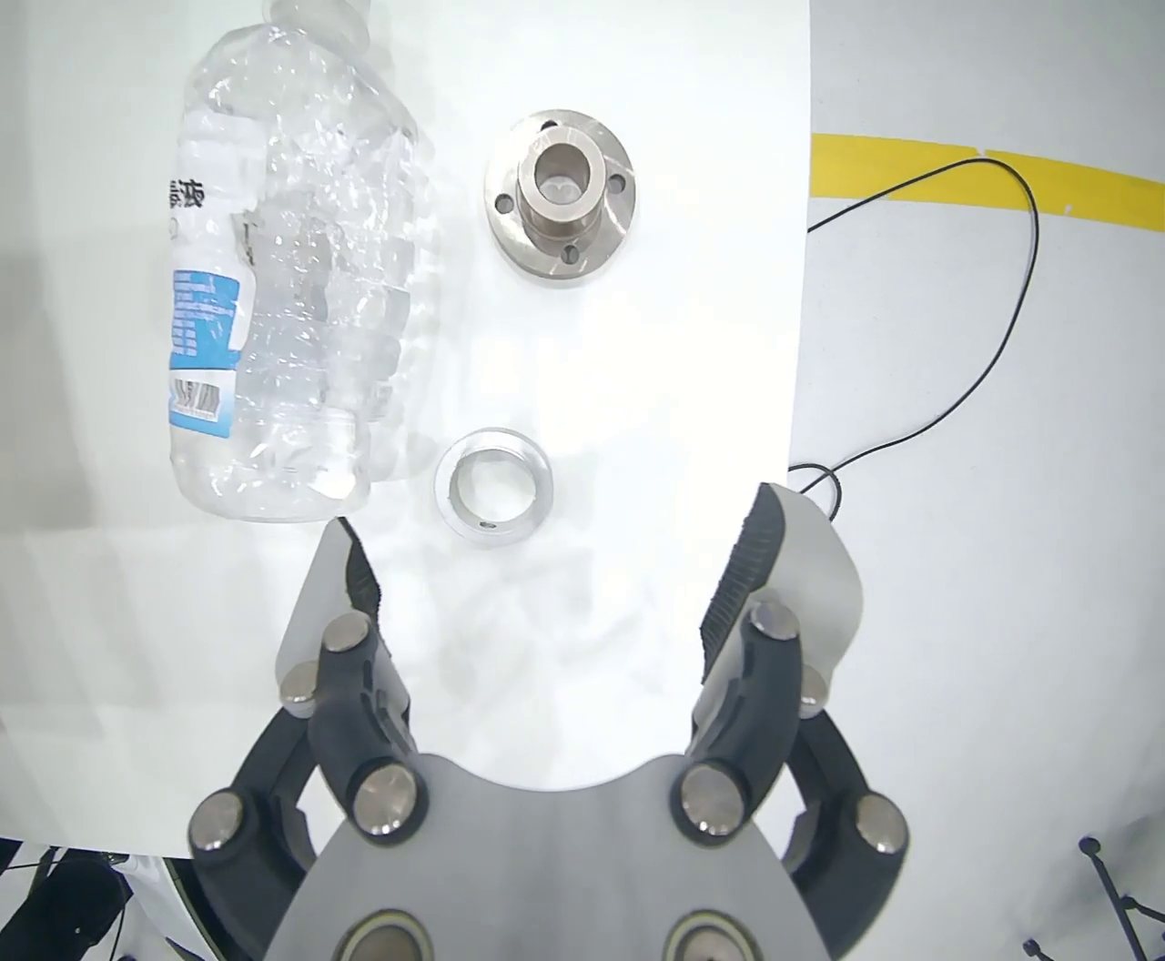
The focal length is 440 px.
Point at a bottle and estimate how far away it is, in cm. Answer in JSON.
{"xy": [293, 185], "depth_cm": 12.5}
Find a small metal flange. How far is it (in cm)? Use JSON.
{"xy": [560, 178], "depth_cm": 16.2}
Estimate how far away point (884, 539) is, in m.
0.861
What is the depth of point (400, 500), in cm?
19.8
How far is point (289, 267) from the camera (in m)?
0.131
